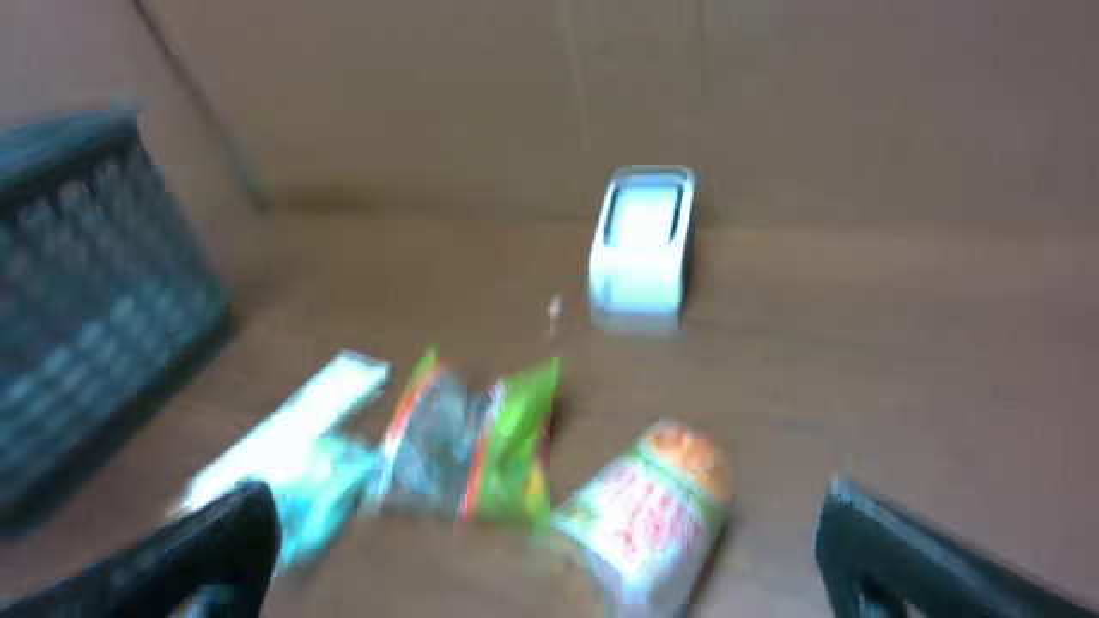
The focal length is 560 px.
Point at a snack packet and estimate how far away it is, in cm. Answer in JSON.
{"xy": [464, 474], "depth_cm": 42.2}
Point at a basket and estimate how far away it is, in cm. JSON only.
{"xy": [112, 297], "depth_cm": 56.3}
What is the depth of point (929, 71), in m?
0.460
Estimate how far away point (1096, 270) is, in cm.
46.7
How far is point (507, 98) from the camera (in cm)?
65.8
